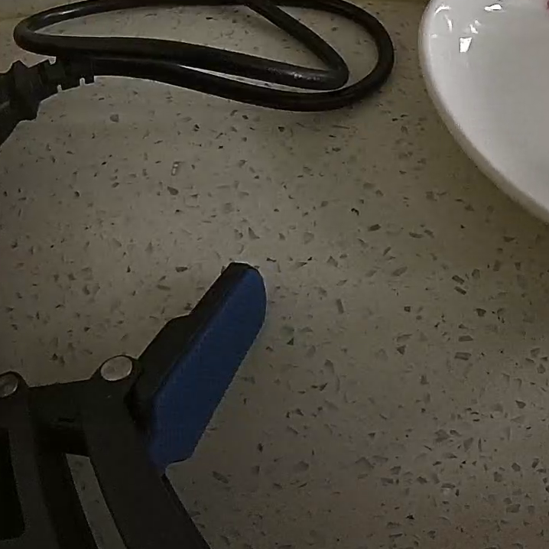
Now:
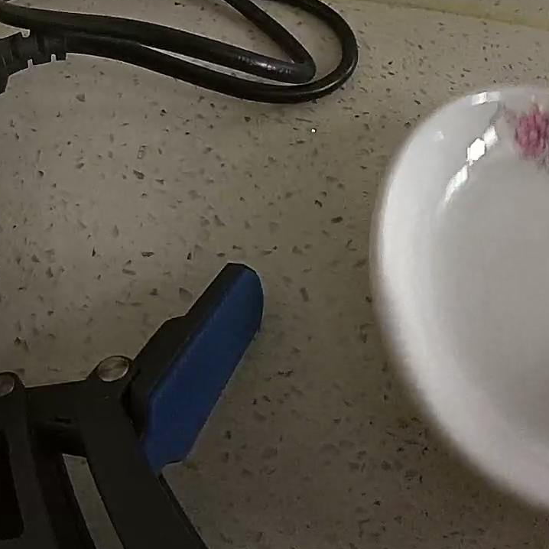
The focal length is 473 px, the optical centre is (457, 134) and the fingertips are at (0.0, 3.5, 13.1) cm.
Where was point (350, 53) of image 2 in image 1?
[386, 56]
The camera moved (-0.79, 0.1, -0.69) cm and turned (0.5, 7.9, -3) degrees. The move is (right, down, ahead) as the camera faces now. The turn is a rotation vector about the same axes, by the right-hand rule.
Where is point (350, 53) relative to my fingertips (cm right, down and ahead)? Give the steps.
Match in image 1: (386, 56)
Lens distortion: small
With the camera's turn undone = (386, 56) rotated by (-0.5, -7.9, 3) degrees = (322, 52)
Shift in x = 322 − 350 = -28 px
Pixels from centre = 322 − 457 = -135 px
Depth = (focal length × move right − pixels from centre × move ahead) ÷ shift = (473 × (-0.79) − (-135) × (-0.69)) ÷ (-28) = (-373.67 − 93.15) ÷ (-28) = -466.82 ÷ (-28) = 16.7 cm
Right of the camera = (x − centre x) × depth ÷ focal length = (350 − 457) × 16.7 ÷ 473 = -3.8 cm
Down from the camera = (y − centre y) × depth ÷ focal length = (53 − 134) × 16.7 ÷ 473 = -2.9 cm
From the fingertips = (right, down, depth) − fingertips = (-3.8, -2.9, 16.7) − (0.0, 3.5, 13.1) = (-3.8, -6.4, 3.6) cm
Would the fingertips close on that exact spot? no
